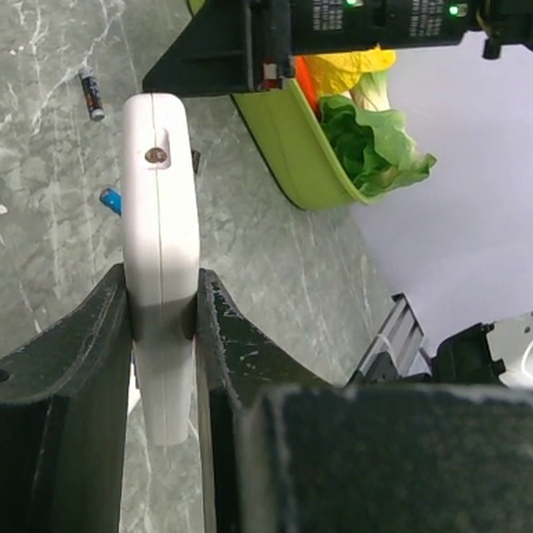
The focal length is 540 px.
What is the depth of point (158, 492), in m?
0.06
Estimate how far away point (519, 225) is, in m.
0.72
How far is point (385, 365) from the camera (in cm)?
63.5
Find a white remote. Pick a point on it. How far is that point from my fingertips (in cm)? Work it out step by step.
Where the fingertips would meet: pixel (168, 280), depth ≈ 14.9 cm
White remote: pixel (158, 178), depth ≈ 12.0 cm
Ahead = object depth - fingertip depth = 12.0 - 14.9 = -2.9 cm
Right of the fingertips ≈ -0.1 cm
Down from the fingertips ≈ -2.6 cm
Straight-line distance = sqrt(ahead^2 + right^2 + down^2) = sqrt((-2.9)^2 + (-0.1)^2 + (-2.6)^2) = 3.9 cm
